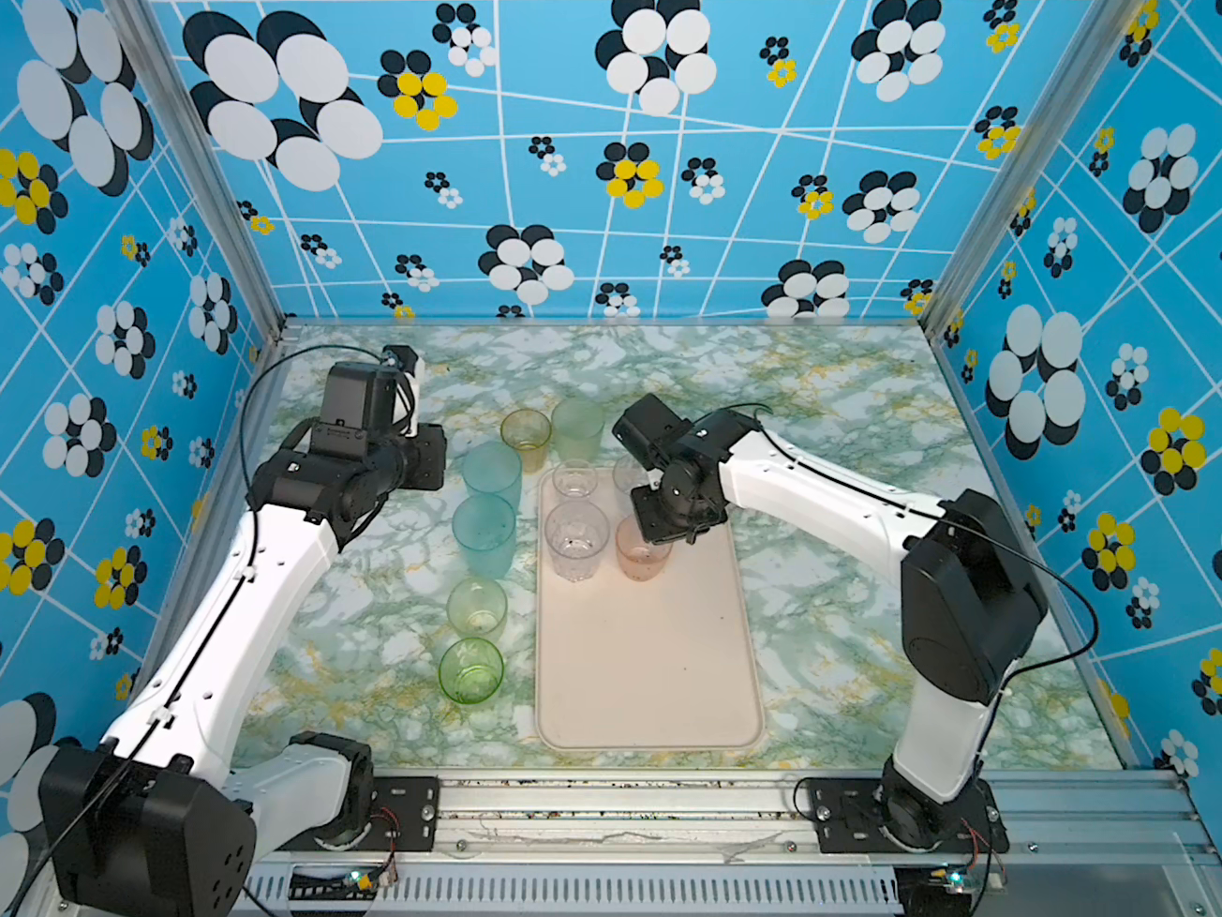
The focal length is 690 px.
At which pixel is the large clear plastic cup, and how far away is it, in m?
(575, 536), 0.950 m
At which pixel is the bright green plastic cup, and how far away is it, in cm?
(470, 670), 85.3 cm
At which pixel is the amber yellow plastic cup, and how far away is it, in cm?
(528, 430), 103.4 cm
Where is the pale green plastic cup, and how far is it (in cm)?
(475, 607), 89.7 cm
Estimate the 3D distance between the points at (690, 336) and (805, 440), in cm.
27.1
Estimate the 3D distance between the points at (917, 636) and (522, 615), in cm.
51.6
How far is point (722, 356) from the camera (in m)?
1.18
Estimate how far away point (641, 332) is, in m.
1.22
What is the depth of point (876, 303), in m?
1.23
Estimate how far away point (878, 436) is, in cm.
107.5
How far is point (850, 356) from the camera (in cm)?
118.3
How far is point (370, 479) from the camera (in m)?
0.57
